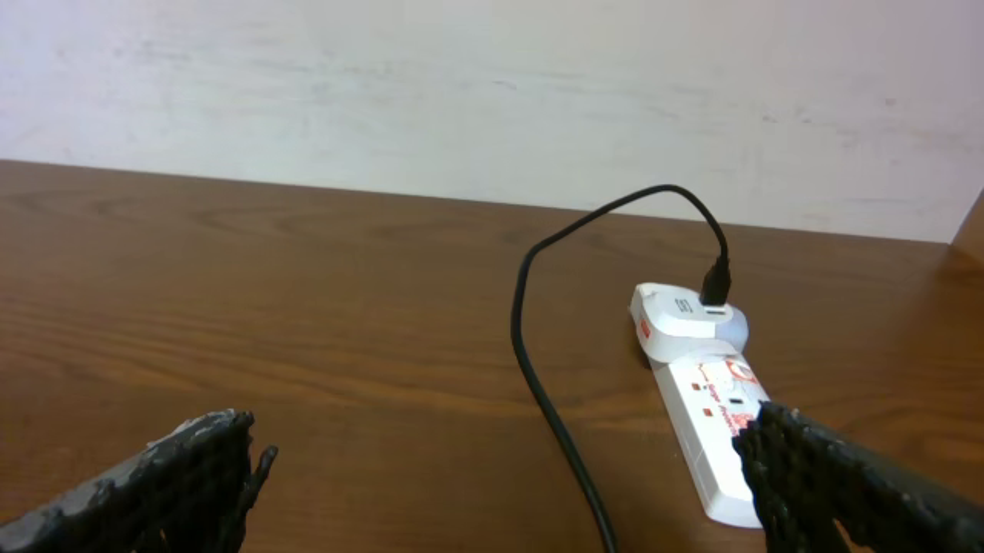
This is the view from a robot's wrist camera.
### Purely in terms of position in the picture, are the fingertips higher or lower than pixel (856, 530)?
higher

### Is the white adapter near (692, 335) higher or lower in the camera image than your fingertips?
higher

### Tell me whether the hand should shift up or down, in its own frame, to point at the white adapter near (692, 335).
down

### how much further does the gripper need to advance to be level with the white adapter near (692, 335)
21.2 cm

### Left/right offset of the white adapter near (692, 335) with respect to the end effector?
right: 13.4 cm

